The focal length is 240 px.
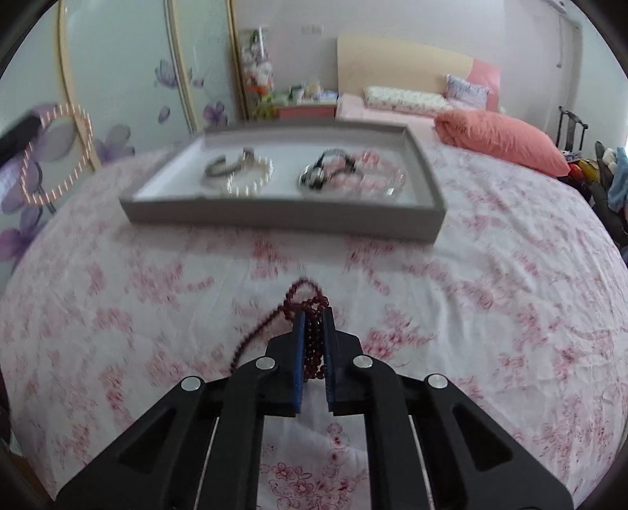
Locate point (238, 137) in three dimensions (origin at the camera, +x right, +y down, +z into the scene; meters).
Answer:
(-0.119, -0.185, 0.337)

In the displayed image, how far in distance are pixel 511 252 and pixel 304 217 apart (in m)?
0.19

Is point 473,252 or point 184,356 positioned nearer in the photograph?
point 184,356

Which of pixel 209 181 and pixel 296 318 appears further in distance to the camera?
pixel 209 181

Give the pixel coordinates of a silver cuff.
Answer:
(220, 167)

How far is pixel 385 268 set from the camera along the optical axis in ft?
0.55

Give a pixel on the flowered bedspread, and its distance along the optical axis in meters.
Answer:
[510, 314], 0.129 meters

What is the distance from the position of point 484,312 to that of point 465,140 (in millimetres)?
1031

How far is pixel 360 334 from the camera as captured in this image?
0.444ft

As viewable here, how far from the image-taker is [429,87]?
4.957 feet

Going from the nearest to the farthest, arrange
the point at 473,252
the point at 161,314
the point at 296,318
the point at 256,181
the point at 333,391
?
the point at 333,391 → the point at 296,318 → the point at 161,314 → the point at 473,252 → the point at 256,181

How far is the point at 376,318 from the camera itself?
142mm

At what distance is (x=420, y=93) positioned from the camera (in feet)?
4.92

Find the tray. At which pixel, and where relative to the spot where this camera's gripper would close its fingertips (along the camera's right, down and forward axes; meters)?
[275, 220], offset (-0.032, -0.064, 0.060)

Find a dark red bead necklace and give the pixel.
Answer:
(314,341)

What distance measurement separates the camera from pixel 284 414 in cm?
6.4

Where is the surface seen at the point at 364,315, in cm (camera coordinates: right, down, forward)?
(3.1, 3.7, 14.4)

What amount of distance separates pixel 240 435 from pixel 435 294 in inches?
5.76

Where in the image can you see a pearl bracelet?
[252, 188]

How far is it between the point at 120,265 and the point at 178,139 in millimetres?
1405

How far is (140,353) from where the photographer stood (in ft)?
0.41

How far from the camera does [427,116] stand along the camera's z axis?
135.5 centimetres
